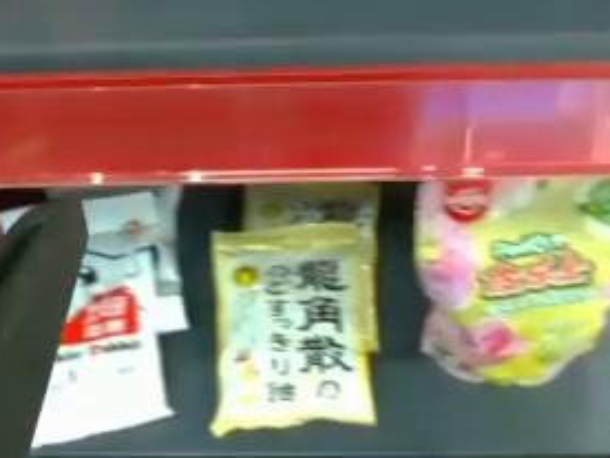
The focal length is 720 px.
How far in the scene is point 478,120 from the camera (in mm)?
244

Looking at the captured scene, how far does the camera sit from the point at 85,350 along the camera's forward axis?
61.1cm

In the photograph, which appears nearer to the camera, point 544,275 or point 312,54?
point 312,54

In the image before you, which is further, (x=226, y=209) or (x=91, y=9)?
(x=226, y=209)

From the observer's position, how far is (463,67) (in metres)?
0.24

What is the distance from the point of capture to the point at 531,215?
1.663 feet

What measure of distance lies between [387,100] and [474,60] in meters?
0.03

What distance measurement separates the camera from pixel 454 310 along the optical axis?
55.0 cm

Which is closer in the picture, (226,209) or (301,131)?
(301,131)

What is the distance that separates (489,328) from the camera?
0.55 m

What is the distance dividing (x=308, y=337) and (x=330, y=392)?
0.05 metres

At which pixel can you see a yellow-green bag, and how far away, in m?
(529, 277), 0.524 m

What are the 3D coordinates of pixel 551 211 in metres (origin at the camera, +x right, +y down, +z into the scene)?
(0.171, -0.012, 0.505)

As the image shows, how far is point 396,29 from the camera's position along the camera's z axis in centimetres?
24.1

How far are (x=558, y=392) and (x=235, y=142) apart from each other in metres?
0.46

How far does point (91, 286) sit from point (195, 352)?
0.11 meters

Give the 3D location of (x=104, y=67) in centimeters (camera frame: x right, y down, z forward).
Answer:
(-6.7, -5.4, 24.5)

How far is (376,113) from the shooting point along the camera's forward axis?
243mm
